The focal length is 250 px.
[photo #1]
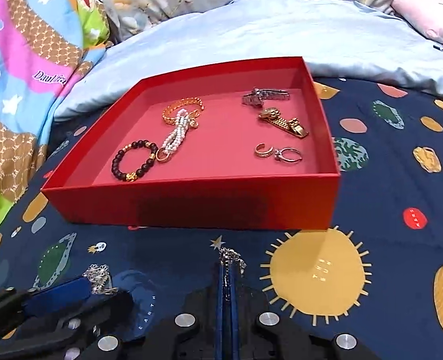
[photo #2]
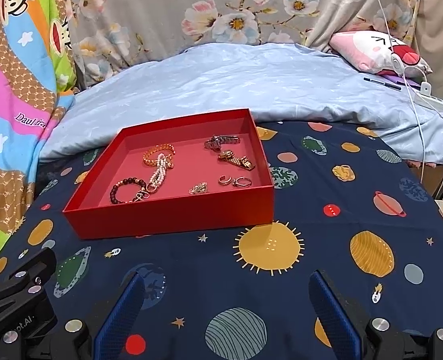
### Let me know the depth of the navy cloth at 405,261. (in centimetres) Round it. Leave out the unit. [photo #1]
12

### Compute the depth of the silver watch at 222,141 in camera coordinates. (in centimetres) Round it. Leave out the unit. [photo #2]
43

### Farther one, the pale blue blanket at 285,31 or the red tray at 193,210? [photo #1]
pale blue blanket

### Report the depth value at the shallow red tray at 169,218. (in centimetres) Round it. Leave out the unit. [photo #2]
25

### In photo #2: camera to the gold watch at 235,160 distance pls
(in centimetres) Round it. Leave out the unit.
37

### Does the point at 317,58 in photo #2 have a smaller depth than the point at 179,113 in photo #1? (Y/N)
N

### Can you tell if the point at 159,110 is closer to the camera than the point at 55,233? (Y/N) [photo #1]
N

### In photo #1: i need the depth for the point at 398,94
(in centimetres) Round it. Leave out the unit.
27

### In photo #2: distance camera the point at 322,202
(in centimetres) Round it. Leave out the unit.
28

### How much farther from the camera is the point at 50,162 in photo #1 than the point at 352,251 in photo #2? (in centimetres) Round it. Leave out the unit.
13

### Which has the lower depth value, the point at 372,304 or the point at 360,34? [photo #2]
point at 372,304

